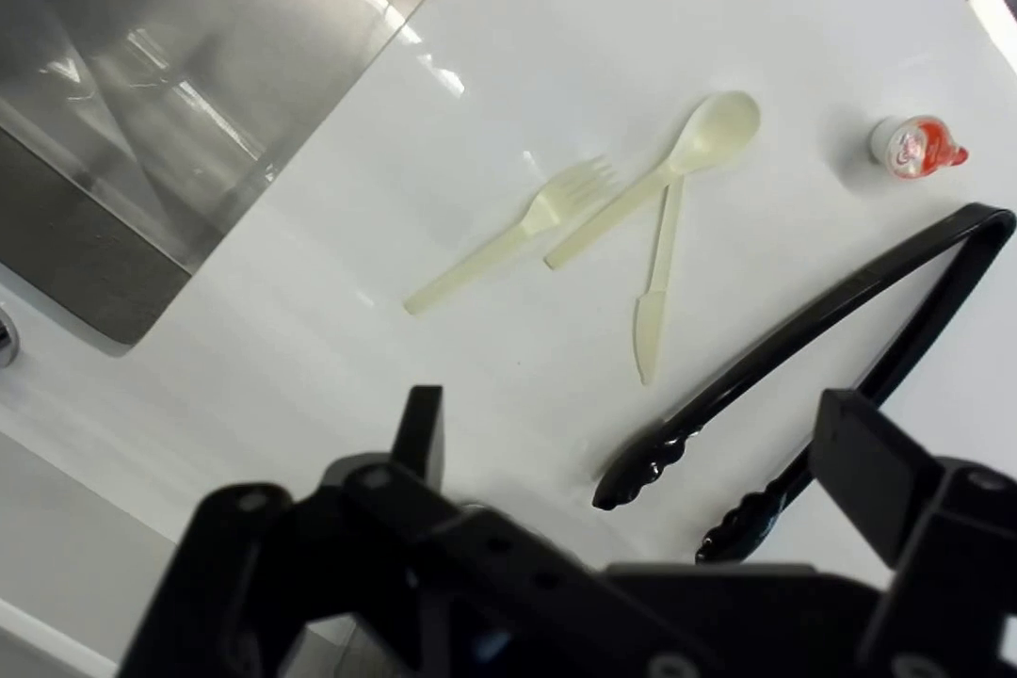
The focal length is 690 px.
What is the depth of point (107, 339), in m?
0.436
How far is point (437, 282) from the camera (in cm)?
42.5
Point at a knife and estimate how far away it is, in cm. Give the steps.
Position in the image: (648, 314)
Opposite edges: (640, 374), (669, 184)
Size in the image = √((669 − 640)² + (374 − 184)²) = 192 px
Actual size ≈ 12.3 cm
Distance from the camera = focal length × actual size ÷ size in the image = 690 × 12.3 ÷ 192 = 44.2 cm
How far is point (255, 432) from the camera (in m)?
0.461
